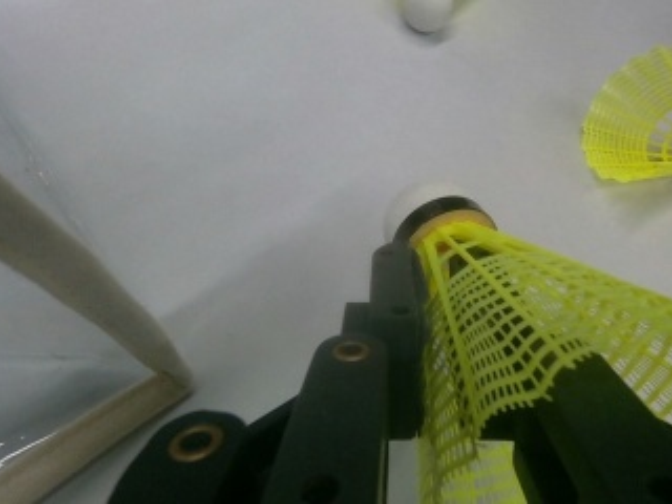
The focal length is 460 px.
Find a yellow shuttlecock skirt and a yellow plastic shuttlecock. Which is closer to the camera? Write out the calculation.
Yellow shuttlecock skirt: pixel (530, 309), depth ≈ 7.8 cm
Yellow plastic shuttlecock: pixel (656, 135), depth ≈ 24.1 cm
Compare the depths: 7.8 < 24.1
Answer: yellow shuttlecock skirt
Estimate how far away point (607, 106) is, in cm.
23.6
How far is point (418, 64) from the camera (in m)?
0.24
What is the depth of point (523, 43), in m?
0.28
